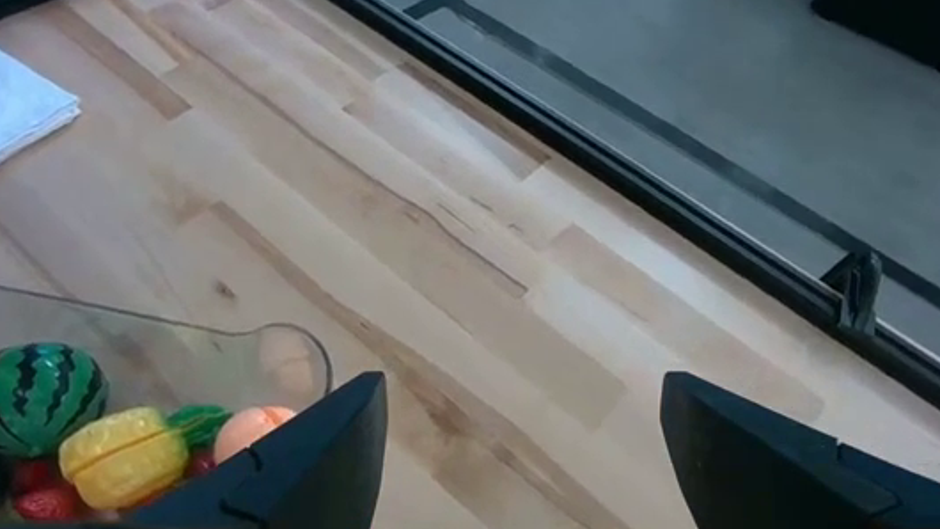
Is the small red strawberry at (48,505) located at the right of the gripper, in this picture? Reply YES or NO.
NO

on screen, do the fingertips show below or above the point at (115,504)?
above

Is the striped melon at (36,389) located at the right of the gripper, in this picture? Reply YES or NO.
NO

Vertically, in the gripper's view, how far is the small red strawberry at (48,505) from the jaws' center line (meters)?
0.141 down

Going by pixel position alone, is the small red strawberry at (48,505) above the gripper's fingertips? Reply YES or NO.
NO

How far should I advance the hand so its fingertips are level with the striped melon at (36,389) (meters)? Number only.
0.157

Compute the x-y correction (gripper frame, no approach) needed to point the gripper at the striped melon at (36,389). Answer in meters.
0.237 left and 0.088 down

